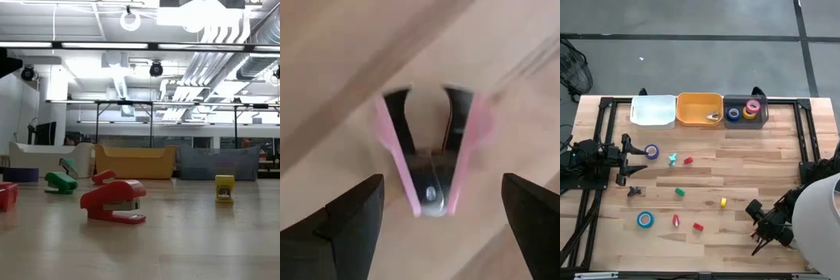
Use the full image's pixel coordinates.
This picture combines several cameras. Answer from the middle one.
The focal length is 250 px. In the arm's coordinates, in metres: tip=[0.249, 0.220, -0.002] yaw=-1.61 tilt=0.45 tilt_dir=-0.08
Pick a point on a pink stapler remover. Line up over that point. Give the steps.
Pink stapler remover: pixel (432, 159)
Going straight down, the gripper lands at: (446, 181)
Offset right in the picture ~ -0.006 m
Offset up in the picture ~ 0.011 m
Picture right, in the arm's axes = (cos(yaw), sin(yaw)) = (cos(-1.61), sin(-1.61)) = (-0.039, -0.999)
Picture up, in the arm's axes = (-sin(yaw), cos(yaw)) = (0.999, -0.039)
Move = offset right * picture right + offset up * picture up = -0.006 * (-0.039, -0.999) + 0.011 * (0.999, -0.039) = (0.011, 0.006) m
Target = tip + move = (0.249, 0.220) + (0.011, 0.006) = (0.260, 0.226) m
Distance to move = sqrt(0.011**2 + 0.006**2) = 0.013 m
Lined up to begin with (within 0.02 m)? 0.013 < 0.02, so yes
